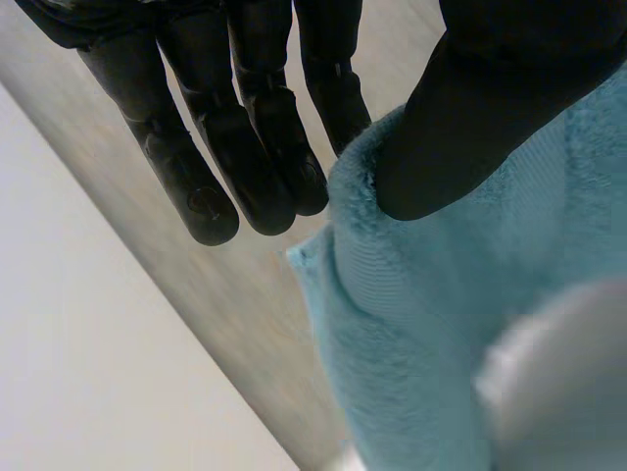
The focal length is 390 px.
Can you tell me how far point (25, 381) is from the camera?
45.1 cm

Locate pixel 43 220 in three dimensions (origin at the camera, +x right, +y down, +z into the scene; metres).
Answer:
(-0.395, -0.027, 0.555)

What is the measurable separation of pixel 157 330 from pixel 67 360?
0.110 metres

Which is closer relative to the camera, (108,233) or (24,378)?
(24,378)

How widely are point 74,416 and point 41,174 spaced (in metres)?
0.362

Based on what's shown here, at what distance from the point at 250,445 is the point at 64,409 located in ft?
0.763

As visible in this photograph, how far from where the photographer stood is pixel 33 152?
59.2 centimetres

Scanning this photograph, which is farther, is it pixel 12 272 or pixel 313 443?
pixel 313 443

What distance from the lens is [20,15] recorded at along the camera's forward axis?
1.993 ft

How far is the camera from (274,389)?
23.42 inches

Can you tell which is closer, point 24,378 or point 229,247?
point 24,378

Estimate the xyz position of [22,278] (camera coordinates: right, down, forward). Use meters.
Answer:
(-0.388, 0.052, 0.505)

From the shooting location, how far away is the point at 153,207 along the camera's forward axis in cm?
60.0

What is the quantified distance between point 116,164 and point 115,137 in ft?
0.136

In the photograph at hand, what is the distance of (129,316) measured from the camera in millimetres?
534

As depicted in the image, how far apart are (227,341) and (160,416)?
14.5 centimetres

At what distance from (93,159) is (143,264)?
185 mm

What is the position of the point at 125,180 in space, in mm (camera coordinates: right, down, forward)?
(-297, -92, 602)

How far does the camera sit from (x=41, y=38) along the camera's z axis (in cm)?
60.8

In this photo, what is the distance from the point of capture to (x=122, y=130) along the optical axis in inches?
23.61

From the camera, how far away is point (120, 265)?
576mm
